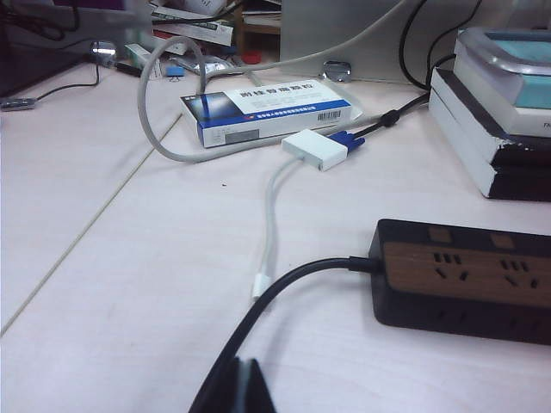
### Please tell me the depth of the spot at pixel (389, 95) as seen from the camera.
Approx. 56.3 centimeters

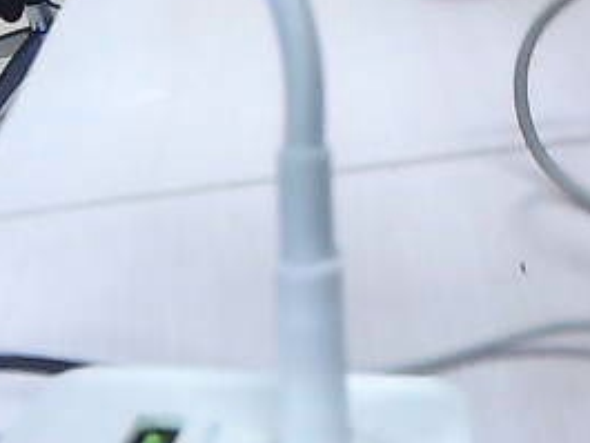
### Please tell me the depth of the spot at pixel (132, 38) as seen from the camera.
Approx. 68.1 centimeters

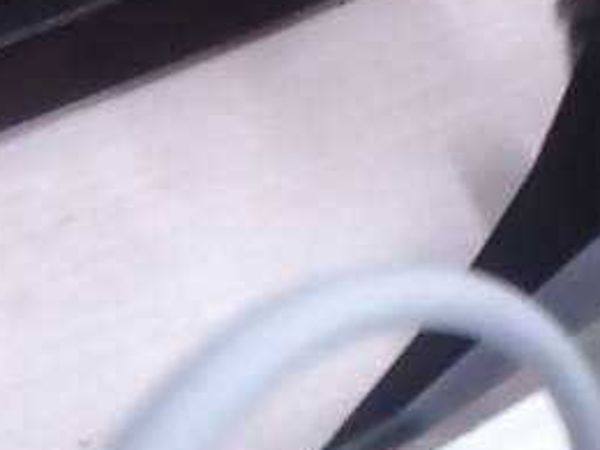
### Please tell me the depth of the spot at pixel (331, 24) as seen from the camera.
Approx. 24.6 centimeters

